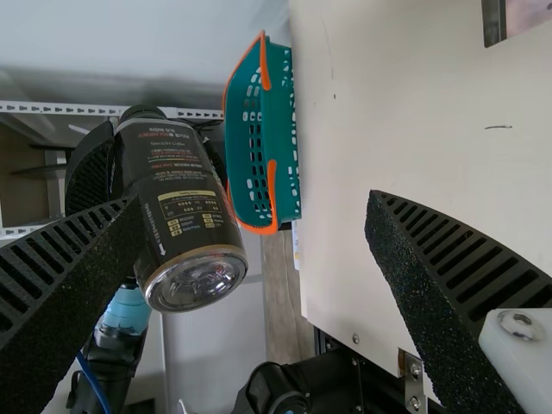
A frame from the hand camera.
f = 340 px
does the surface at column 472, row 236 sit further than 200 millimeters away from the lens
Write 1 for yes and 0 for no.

0

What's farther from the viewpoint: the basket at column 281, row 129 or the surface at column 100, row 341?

I'd go with the basket at column 281, row 129.

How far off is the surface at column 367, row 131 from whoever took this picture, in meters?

0.441 meters.

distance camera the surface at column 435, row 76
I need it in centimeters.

33.9 centimeters.

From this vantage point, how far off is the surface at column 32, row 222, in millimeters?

Roughly 1296 millimeters from the viewpoint.

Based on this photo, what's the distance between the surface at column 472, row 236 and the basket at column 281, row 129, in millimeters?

Roughly 538 millimeters.

